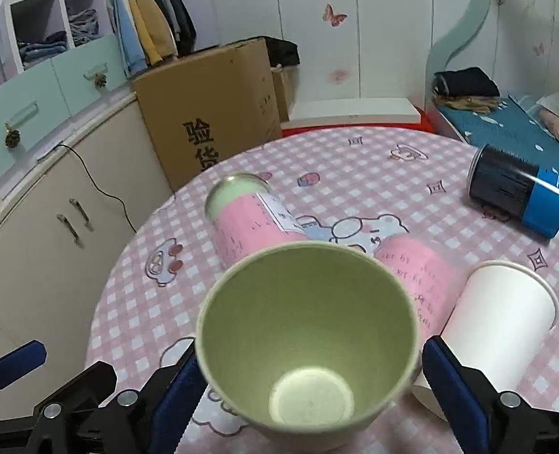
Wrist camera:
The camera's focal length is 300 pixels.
> From the camera, how far is pixel column 189, row 45? A rough figure will do.
Approx. 1.30m.
> What depth would a depth sensor at the camera report for pixel column 431, row 67? A rough figure will do.
Approx. 1.30m.
> What is the Euclidean distance between pixel column 532, row 127 and pixel column 189, row 45? A rough figure will do.
Approx. 1.78m.
> From this vantage point, how far off is pixel column 444, row 400? A rough figure will do.
Approx. 0.08m.
> Checking: how far is pixel column 61, row 270 from my camera right now? A rough figure will do.
Approx. 0.65m.
